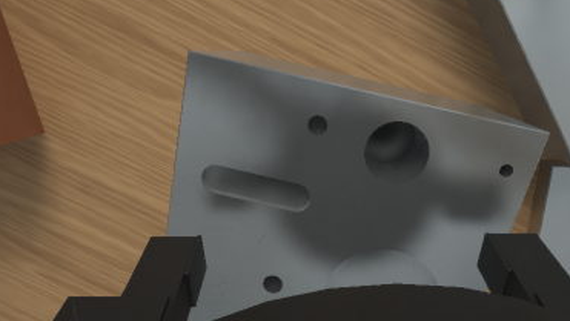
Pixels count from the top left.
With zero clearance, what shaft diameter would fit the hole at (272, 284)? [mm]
Roughly 7 mm.
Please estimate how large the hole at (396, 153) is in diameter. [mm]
Roughly 20 mm.
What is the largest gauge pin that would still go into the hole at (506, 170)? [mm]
Roughly 4 mm.
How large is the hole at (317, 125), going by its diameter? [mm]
Roughly 6 mm.
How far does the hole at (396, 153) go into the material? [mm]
Roughly 27 mm.
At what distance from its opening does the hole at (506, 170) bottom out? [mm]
Roughly 7 mm.
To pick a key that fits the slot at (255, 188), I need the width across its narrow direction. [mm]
Roughly 10 mm.
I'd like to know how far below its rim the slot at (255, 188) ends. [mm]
Roughly 3 mm.
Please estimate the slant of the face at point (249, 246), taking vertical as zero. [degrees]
Roughly 90°.
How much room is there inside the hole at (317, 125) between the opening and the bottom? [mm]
Roughly 10 mm.
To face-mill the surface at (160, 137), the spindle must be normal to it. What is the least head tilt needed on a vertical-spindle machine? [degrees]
Roughly 0°.
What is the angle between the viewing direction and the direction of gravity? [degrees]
Roughly 16°.
